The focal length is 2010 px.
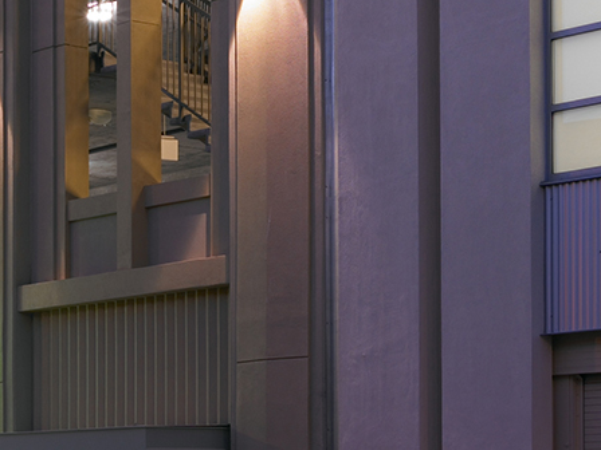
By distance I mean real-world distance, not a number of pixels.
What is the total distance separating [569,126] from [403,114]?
6.14 feet

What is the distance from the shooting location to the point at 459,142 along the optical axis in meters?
20.1

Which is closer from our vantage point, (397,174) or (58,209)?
(397,174)

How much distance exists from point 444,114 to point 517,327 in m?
2.30

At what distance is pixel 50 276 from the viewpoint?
25251 mm

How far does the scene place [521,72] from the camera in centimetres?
1955

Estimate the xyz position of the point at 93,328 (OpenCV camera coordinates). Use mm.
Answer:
(-2535, 1284, 24627)

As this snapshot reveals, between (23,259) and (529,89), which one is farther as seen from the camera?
(23,259)

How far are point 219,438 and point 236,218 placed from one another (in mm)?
2471

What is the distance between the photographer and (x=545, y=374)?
63.5 ft

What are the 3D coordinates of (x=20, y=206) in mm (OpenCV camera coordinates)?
(-3561, -228, 25504)

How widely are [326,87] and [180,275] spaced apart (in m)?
3.11

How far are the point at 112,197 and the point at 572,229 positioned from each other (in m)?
7.32

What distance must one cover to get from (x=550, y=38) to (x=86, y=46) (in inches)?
301

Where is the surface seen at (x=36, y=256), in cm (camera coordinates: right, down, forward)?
(-335, 41, 2550)

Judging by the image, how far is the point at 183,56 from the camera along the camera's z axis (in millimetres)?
25248

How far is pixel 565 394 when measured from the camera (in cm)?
1942

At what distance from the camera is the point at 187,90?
2498cm

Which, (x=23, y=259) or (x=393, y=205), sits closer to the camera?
(x=393, y=205)

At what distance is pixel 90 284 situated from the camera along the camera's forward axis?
24284 mm

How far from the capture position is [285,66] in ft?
72.6
